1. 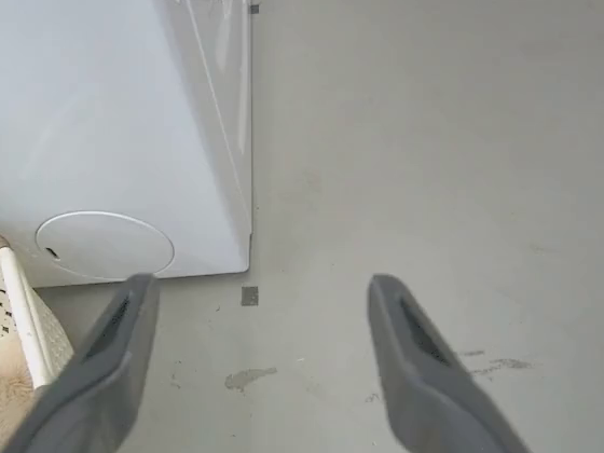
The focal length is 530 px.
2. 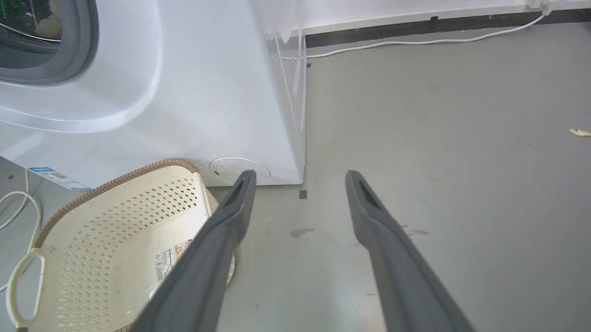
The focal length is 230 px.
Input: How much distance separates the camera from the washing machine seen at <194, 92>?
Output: About 10.5 in
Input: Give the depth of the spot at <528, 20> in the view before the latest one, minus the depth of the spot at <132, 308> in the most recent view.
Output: 10.9 in
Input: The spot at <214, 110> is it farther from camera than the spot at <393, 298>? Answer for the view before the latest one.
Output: Yes
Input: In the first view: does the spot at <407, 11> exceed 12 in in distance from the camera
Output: Yes
